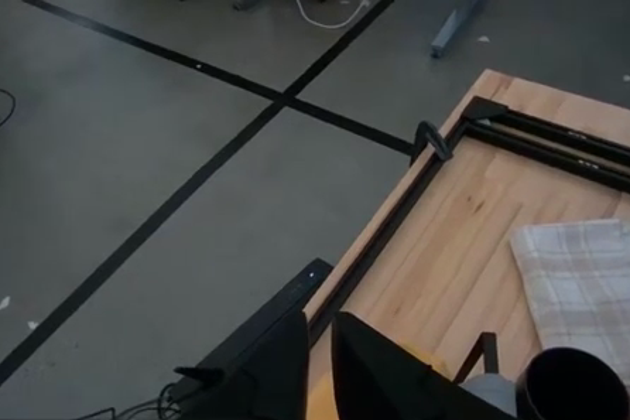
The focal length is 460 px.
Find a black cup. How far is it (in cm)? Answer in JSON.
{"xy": [569, 389], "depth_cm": 40.2}
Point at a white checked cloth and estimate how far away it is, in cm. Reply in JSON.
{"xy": [613, 297], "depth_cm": 56.1}
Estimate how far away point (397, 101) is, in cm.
212.9
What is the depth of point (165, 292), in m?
1.67
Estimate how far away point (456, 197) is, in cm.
70.0
